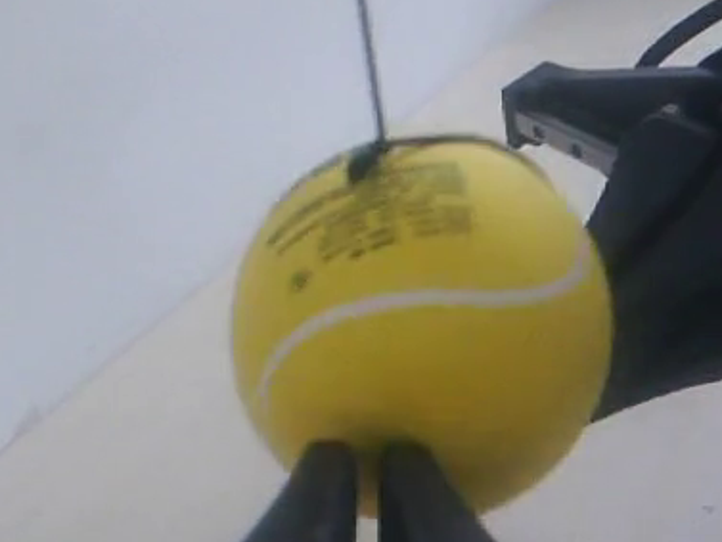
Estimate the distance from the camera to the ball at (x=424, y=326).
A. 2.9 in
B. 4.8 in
B
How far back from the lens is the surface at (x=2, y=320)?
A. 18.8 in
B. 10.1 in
A
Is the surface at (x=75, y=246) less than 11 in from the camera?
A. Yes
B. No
B
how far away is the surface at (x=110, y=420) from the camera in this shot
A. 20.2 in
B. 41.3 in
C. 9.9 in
A
